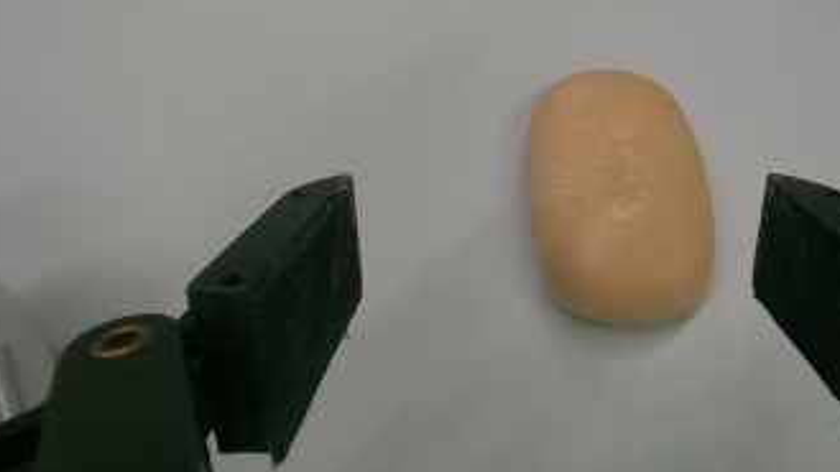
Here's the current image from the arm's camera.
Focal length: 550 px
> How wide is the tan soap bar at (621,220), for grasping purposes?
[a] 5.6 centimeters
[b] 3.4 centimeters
[a]
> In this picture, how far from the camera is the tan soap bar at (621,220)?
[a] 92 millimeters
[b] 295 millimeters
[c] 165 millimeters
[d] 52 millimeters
[c]
